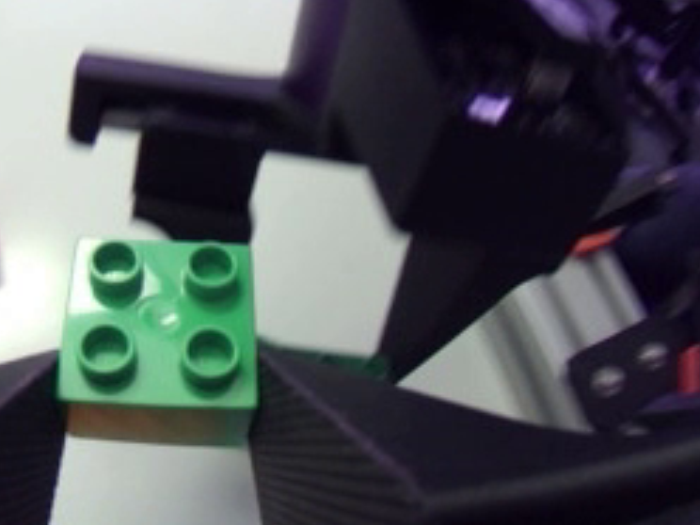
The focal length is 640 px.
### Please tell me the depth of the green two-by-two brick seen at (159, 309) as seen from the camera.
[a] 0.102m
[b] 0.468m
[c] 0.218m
a

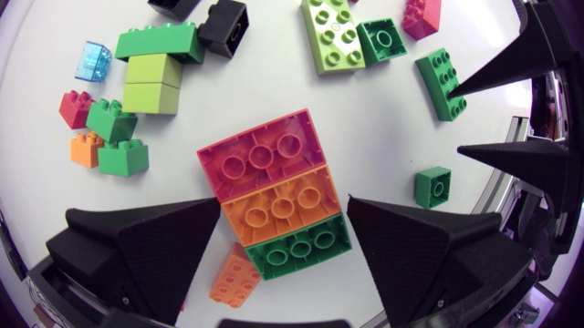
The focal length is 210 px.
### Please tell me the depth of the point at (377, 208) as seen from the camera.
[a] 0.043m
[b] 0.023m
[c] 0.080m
c

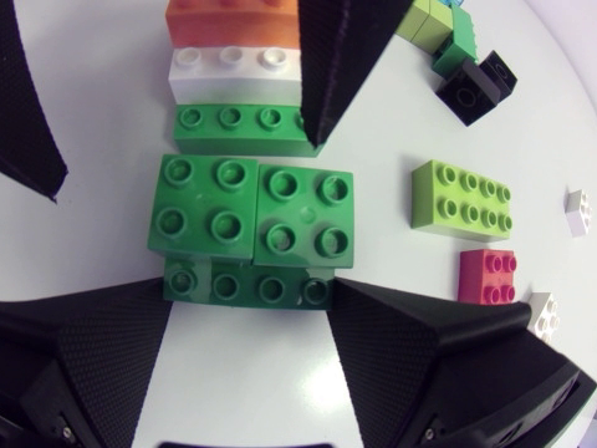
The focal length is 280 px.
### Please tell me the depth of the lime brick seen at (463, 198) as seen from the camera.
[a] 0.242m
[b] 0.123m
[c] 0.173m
b

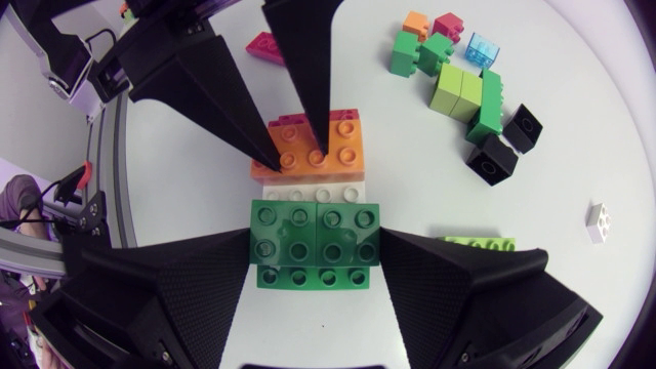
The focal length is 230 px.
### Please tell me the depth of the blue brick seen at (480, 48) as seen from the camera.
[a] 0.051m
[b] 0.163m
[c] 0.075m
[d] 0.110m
b

